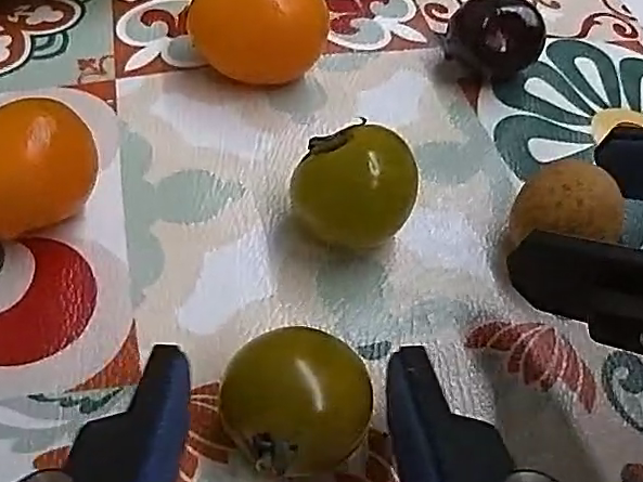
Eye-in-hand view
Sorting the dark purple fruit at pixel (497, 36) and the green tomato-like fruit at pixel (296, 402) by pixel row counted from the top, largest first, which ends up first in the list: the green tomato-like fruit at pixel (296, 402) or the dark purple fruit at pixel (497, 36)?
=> the green tomato-like fruit
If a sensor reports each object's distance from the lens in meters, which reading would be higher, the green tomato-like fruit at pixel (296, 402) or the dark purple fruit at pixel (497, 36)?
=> the dark purple fruit
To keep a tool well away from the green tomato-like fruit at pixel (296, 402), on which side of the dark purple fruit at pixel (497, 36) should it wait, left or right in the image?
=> right
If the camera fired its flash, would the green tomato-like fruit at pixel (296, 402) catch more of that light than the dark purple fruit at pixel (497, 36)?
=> yes
